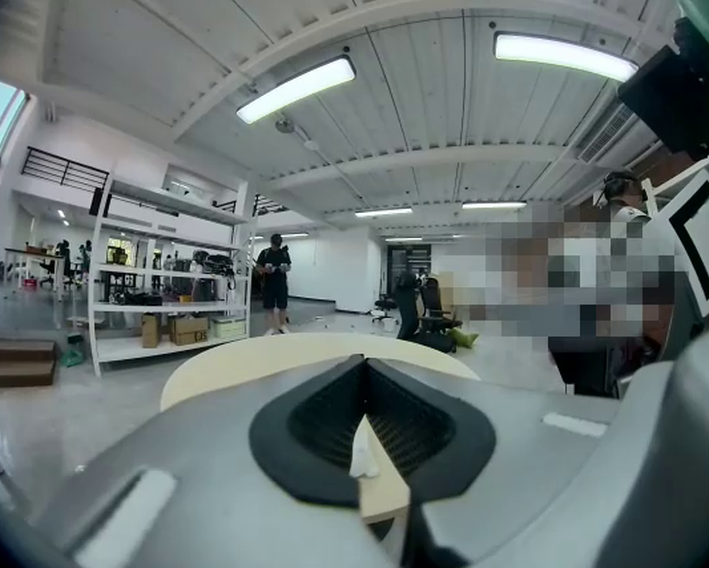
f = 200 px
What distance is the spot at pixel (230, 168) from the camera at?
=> Approx. 8.6 feet
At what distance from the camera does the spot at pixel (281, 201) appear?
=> Approx. 12.7 feet
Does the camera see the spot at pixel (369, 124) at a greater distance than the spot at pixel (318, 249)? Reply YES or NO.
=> NO
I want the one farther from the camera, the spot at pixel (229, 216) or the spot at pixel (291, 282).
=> The spot at pixel (291, 282)
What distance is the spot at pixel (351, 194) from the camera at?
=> Approx. 13.3 feet
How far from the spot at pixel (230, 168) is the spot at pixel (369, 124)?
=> Approx. 7.6 feet
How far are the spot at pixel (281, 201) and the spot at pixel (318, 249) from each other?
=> Approx. 7.1 feet
